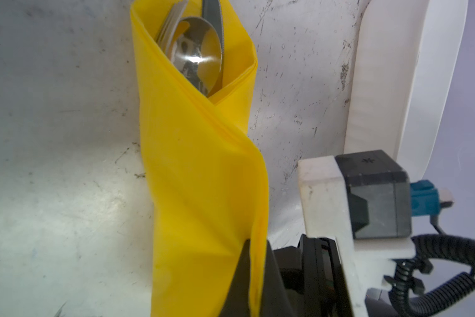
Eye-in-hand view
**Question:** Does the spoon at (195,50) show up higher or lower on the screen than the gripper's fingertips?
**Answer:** Higher

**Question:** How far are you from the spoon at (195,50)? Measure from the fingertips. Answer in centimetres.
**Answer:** 10.1 centimetres

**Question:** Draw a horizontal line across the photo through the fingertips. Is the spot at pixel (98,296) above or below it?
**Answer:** Below

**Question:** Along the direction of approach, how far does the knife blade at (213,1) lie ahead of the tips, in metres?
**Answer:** 0.081 metres

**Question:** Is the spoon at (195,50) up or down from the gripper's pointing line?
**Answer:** Up

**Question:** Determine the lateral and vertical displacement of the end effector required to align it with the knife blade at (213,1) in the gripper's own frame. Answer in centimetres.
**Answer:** Left: 2.4 centimetres, up: 9.6 centimetres

